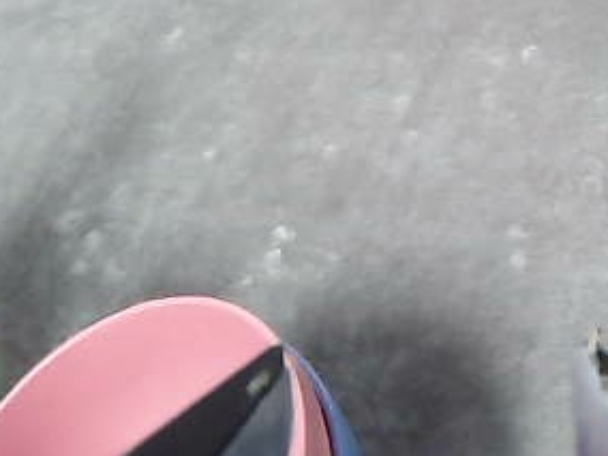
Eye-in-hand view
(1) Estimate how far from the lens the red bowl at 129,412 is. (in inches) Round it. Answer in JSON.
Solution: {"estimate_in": 15}
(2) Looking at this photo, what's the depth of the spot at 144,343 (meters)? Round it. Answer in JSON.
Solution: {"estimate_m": 0.37}
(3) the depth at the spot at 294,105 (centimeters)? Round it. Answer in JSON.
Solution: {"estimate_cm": 52}
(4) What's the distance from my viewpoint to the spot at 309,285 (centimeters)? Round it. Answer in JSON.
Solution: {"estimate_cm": 45}
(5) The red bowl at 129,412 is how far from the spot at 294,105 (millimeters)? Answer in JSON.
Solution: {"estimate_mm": 201}
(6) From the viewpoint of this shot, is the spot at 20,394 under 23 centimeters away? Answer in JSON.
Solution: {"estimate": false}
